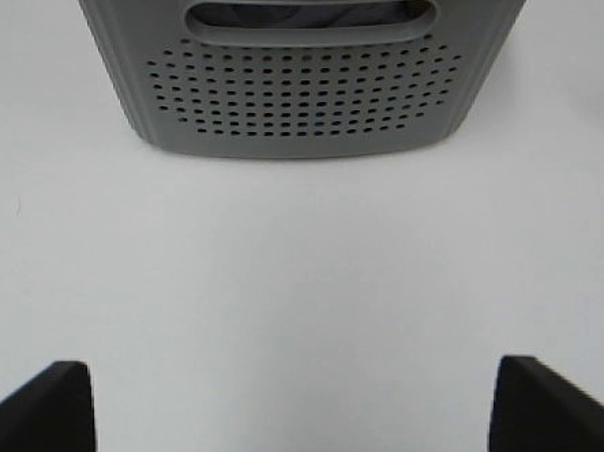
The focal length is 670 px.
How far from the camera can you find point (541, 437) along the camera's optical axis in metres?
0.10

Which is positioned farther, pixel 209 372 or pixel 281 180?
pixel 281 180

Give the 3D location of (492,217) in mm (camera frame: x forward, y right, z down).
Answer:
(437, 123, -6)

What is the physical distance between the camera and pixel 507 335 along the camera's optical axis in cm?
40.1

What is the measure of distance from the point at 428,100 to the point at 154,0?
0.17m

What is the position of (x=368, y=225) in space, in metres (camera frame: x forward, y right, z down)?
(0.432, 0.043, 0.000)

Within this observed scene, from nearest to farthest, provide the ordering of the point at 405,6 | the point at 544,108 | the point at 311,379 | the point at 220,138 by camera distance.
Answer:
the point at 405,6 < the point at 311,379 < the point at 220,138 < the point at 544,108

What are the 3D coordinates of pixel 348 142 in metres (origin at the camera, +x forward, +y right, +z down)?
(0.428, 0.029, -0.053)

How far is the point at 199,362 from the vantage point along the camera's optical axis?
1.273ft

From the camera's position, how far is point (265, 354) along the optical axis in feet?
1.28

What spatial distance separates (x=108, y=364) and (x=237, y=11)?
8.25 inches

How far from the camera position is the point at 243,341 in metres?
0.40

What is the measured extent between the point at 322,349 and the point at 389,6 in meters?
0.19

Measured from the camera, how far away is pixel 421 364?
391 mm

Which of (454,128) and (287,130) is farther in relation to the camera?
(454,128)

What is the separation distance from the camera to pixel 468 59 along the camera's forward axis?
369 millimetres

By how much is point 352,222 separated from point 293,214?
3.8cm

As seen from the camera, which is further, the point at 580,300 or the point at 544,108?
the point at 544,108

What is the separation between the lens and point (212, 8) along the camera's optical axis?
34.8 cm

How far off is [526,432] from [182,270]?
1.072 ft

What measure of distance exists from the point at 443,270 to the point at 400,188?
0.06 metres

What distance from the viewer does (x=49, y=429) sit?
3.87 inches

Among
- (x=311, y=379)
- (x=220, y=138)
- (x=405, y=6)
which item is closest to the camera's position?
(x=405, y=6)
